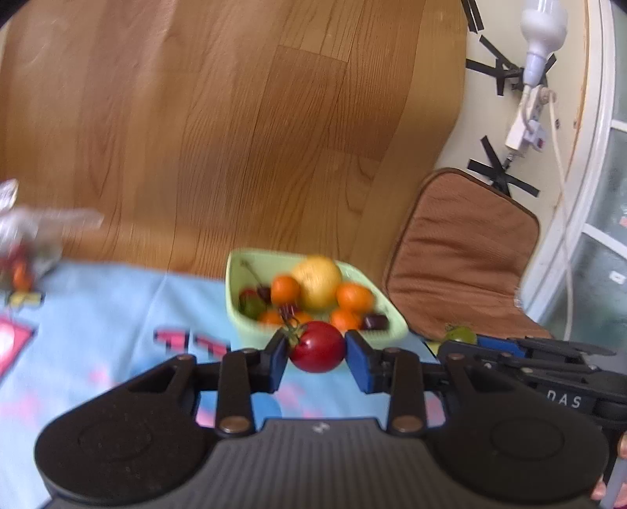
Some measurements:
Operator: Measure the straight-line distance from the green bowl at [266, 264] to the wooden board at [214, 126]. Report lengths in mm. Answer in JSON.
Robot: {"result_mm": 188}
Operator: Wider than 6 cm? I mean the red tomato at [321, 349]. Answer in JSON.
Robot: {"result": false}
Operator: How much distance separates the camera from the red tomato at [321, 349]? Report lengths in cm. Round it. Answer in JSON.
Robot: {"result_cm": 14}
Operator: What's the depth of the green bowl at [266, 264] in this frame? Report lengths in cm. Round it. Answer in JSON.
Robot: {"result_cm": 36}
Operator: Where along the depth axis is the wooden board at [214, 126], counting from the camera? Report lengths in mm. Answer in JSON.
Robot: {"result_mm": 312}
